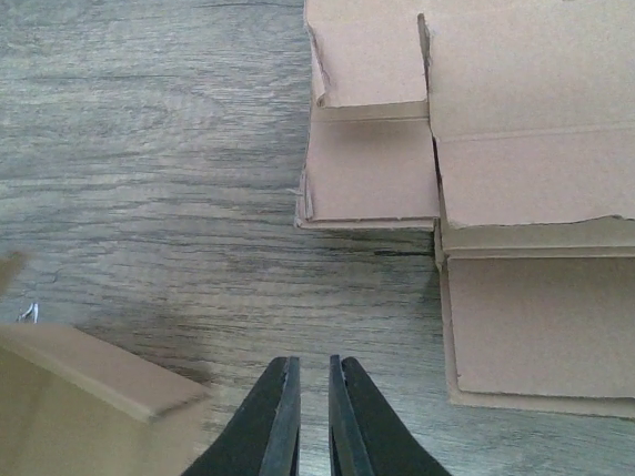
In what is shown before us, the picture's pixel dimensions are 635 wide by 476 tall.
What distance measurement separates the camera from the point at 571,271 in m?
0.17

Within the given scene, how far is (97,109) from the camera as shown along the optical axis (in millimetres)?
252

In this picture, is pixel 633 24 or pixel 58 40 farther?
pixel 58 40

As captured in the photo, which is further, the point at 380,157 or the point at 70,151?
the point at 70,151

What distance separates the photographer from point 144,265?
22.6 cm

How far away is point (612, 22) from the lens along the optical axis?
0.617 ft

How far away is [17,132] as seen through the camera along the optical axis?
0.858 ft

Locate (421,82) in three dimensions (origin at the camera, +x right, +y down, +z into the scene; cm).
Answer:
(4.5, -6.7, 18.5)

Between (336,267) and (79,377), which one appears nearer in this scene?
(79,377)

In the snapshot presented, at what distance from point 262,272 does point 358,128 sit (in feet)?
0.27

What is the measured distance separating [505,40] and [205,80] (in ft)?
0.51

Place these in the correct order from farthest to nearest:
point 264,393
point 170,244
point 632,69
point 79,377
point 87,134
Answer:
point 87,134, point 170,244, point 632,69, point 79,377, point 264,393

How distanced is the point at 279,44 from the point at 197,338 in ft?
0.53

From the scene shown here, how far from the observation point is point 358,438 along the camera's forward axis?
64 mm

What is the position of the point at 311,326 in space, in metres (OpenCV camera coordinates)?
(-0.003, 0.041, 0.202)

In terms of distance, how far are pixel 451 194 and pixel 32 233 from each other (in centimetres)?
23.1

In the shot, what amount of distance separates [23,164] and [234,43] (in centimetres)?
14.8

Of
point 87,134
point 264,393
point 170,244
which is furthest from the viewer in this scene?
point 87,134

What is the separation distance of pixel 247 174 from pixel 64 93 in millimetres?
137

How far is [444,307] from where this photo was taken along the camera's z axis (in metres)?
0.18

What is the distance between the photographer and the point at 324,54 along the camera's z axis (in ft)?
0.65

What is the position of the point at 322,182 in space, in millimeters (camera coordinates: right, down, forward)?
(2, -24, 188)

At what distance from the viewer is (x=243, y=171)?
0.734 ft
